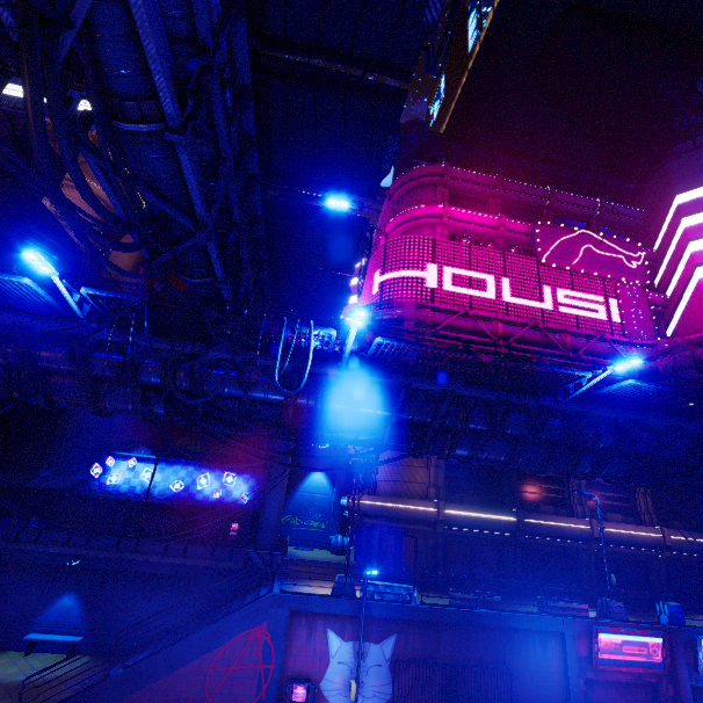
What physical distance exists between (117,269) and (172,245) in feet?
7.80

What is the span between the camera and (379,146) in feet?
39.4

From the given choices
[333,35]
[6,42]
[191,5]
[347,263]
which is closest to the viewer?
[6,42]

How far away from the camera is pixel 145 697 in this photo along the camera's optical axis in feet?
43.4

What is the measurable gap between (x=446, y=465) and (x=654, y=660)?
12444mm

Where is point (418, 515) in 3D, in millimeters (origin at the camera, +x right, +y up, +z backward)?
(3982, -9790, -22085)

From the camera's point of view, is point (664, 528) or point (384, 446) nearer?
point (384, 446)

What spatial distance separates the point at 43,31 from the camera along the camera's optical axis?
4.51m

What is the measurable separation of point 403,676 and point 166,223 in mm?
18336

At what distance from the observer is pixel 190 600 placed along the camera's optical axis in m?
19.7

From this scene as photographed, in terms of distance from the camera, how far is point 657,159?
43.6 m

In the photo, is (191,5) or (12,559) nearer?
(191,5)

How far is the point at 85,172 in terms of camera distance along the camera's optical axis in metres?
40.8

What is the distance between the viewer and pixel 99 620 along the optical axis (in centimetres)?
1881

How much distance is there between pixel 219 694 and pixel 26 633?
12040 millimetres

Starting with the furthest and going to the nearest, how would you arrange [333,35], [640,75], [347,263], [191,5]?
[640,75] > [347,263] > [333,35] > [191,5]

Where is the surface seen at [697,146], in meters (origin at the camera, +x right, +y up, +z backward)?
(31.08, 18.37, -33.17)

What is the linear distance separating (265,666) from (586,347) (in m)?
25.4

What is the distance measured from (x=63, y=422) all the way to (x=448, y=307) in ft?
83.3

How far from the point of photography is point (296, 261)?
1830 centimetres

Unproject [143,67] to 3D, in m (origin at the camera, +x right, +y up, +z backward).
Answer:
(-3.31, 4.51, -5.93)

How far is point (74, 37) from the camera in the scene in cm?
516
